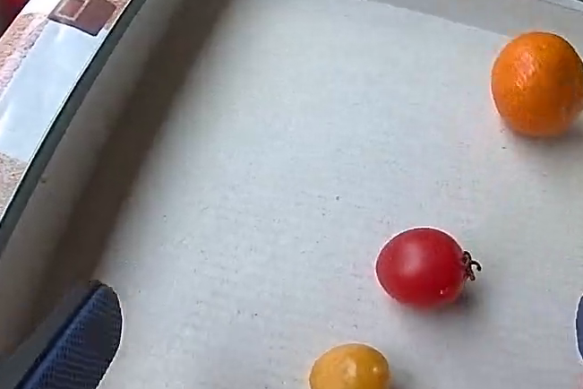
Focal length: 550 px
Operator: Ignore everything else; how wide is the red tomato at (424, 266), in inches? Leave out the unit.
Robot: 1.0
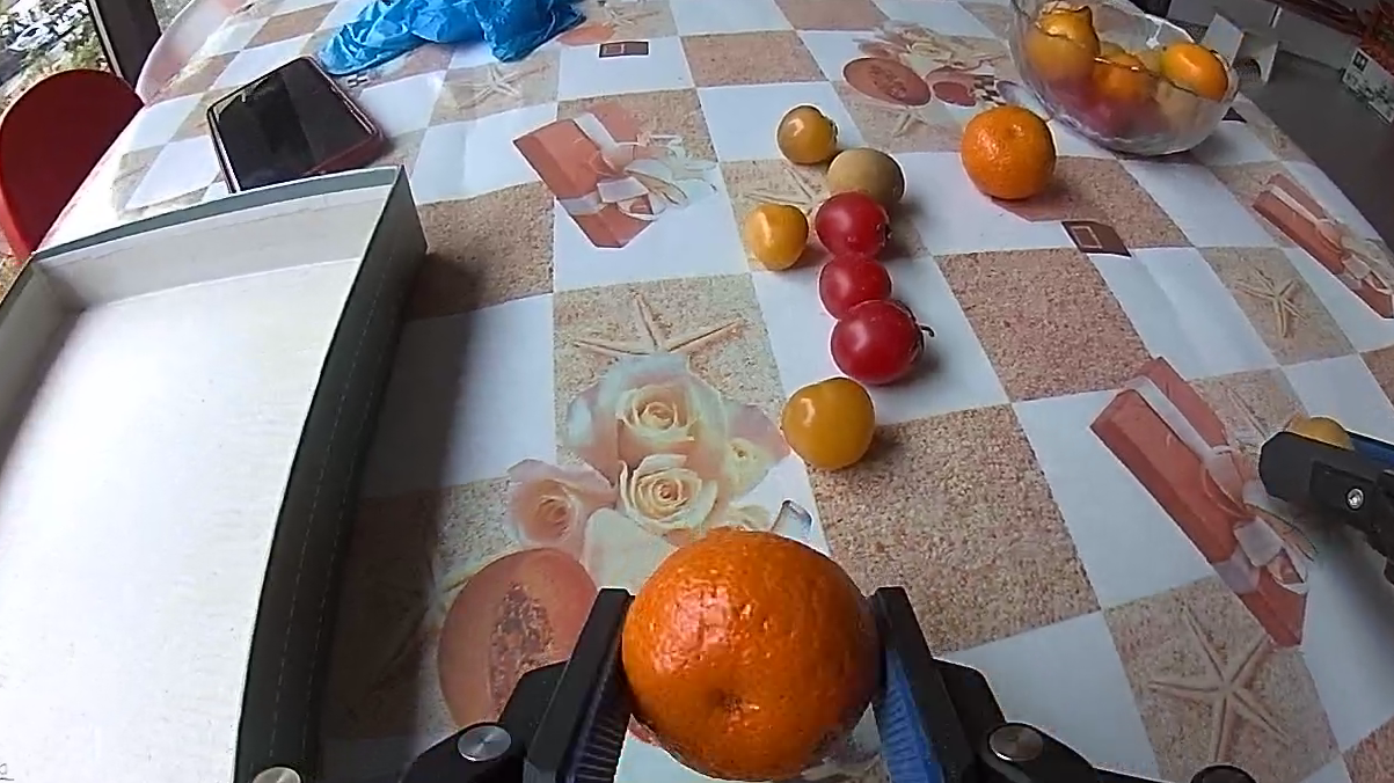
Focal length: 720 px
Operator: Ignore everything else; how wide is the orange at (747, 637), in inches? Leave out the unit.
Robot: 1.4
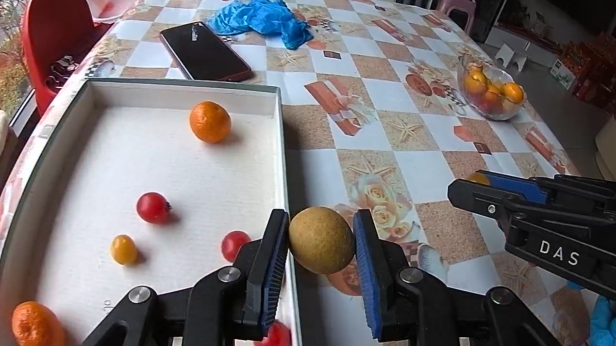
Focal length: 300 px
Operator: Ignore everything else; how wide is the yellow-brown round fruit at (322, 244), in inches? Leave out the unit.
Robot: 0.9
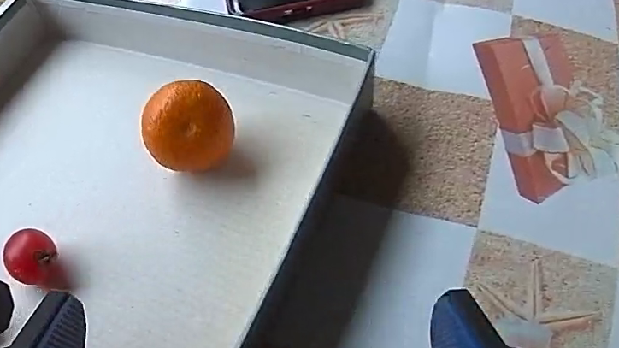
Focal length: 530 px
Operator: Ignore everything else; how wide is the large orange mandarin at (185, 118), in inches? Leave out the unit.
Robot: 1.5
